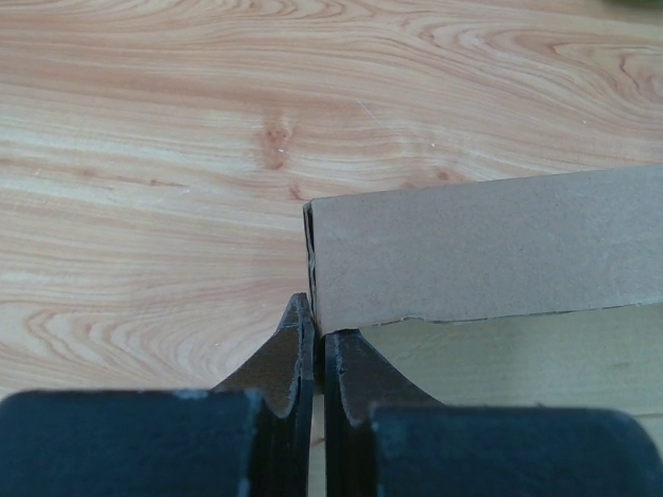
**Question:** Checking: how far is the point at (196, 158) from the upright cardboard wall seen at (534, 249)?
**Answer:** ~182 mm

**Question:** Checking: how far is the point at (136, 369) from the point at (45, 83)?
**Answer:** ~179 mm

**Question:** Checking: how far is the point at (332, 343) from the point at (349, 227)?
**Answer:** ~40 mm

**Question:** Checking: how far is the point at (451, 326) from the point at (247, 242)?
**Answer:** ~108 mm

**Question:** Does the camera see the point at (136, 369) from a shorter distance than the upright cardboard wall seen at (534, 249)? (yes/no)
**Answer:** no

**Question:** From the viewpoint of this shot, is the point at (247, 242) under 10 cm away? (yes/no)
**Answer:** no

